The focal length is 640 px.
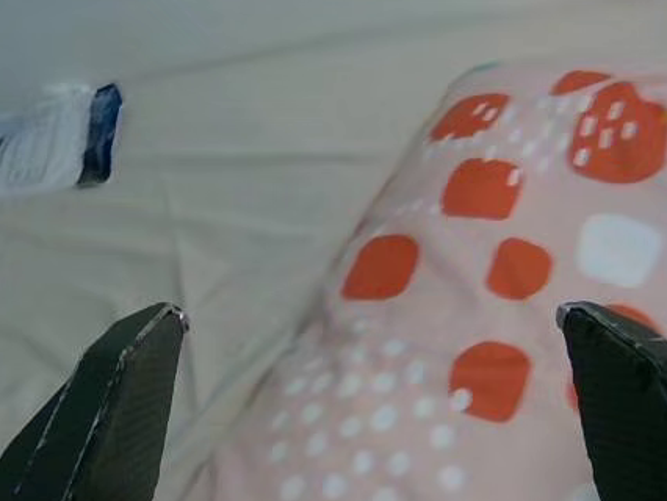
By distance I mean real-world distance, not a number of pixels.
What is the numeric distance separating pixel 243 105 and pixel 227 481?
595 mm

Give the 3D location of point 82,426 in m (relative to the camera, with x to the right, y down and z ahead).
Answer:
(-0.029, 0.021, 0.074)

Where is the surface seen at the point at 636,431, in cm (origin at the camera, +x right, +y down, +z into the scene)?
(4.0, 2.4, 8.5)

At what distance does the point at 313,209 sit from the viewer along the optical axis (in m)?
0.713

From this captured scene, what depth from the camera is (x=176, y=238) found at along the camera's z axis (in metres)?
0.726

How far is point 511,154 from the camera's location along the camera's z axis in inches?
18.08

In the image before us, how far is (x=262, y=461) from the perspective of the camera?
0.373 m

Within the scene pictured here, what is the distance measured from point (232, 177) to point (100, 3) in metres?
0.317

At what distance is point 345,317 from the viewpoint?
432 millimetres

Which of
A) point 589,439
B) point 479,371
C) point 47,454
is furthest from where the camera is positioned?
point 479,371

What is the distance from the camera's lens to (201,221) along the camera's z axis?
0.738 metres

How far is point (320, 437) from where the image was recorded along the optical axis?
1.200 ft

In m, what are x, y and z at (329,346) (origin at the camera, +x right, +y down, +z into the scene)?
(-0.003, 0.063, 0.419)

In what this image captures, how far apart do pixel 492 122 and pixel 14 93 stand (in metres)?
0.740

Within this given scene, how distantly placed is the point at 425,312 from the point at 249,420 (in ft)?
0.437

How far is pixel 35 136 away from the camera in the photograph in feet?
2.913

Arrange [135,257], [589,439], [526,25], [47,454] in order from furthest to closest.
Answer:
[526,25], [135,257], [589,439], [47,454]

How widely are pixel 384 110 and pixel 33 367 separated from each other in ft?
1.654

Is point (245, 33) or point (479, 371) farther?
point (245, 33)

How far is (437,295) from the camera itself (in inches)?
15.97

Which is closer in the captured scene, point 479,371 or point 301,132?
point 479,371

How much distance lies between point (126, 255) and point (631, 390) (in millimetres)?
696

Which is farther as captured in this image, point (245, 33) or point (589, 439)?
point (245, 33)
